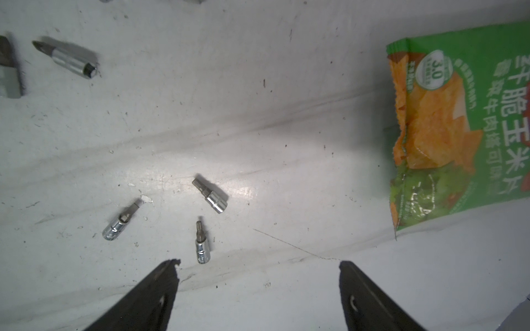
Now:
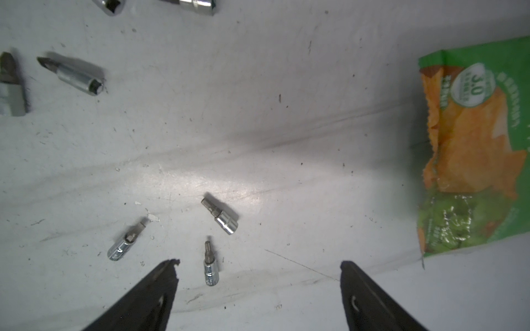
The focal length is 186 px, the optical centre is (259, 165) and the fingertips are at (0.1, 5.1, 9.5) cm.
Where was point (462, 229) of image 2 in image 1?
[428, 202]
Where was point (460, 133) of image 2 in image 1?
[424, 114]
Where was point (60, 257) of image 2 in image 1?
[55, 239]
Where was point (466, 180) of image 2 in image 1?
[431, 157]
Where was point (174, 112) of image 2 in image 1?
[165, 95]
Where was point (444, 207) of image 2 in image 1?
[413, 182]
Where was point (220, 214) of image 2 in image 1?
[210, 194]
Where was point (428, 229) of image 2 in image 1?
[400, 204]
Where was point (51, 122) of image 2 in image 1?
[46, 105]
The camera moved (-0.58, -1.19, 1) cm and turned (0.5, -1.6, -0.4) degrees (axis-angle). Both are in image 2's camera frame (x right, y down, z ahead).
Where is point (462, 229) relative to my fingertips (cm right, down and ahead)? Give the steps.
In image 1: (428, 202)
Lens distortion: small
Without the rotation = (428, 202) rotated by (-0.5, 1.6, 0.4) degrees = (438, 206)
Parallax in x = 438 - 462 = -24 px
Pixels from centre = 438 - 259 = 179 px
Depth = (focal length * move right - pixels from centre * move ahead) / parallax = (186 * (-0.58) - 179 * 1) / (-24) = (-107.88 - 179) / (-24) = -286.88 / (-24) = 12.0 cm
Right of the camera ~ 13.2 cm
Down from the camera ~ 3.9 cm
Offset = (right, down, depth) - fingertips = (13.2, 3.9, 12.0) - (0.1, 5.1, 9.5) = (13.1, -1.2, 2.5) cm
Would closing now pinch that exact spot? no
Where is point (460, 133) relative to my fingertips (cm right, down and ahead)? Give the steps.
In image 1: (424, 114)
Lens distortion: small
Without the rotation = (424, 114) rotated by (-0.5, 1.6, 0.4) degrees = (433, 116)
Parallax in x = 433 - 460 = -27 px
Pixels from centre = 433 - 259 = 174 px
Depth = (focal length * move right - pixels from centre * move ahead) / parallax = (186 * (-0.58) - 174 * 1) / (-27) = (-107.88 - 174) / (-27) = -281.88 / (-27) = 10.4 cm
Right of the camera = (x - centre x) * depth / focal length = (460 - 259) * 10.4 / 186 = 11.2 cm
Down from the camera = (y - centre y) * depth / focal length = (133 - 165) * 10.4 / 186 = -1.8 cm
Offset = (right, down, depth) - fingertips = (11.2, -1.8, 10.4) - (0.1, 5.1, 9.5) = (11.1, -6.9, 0.9) cm
Would closing now pinch that exact spot? no
